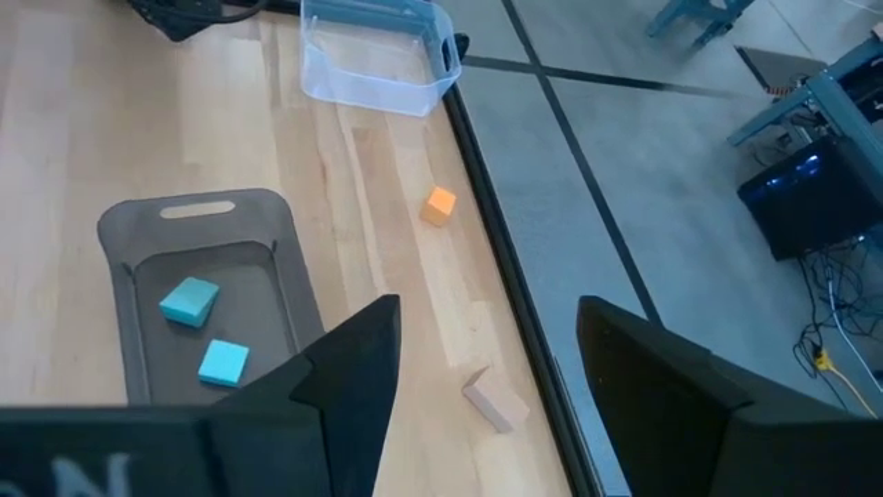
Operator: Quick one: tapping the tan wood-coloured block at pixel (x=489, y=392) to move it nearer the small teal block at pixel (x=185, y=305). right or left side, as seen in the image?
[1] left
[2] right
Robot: 2
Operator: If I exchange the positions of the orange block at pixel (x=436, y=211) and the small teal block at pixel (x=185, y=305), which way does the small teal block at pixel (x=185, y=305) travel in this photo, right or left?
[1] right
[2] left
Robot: 1
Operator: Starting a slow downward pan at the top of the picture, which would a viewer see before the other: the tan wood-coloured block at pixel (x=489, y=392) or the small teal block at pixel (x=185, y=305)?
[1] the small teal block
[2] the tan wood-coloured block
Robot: 1
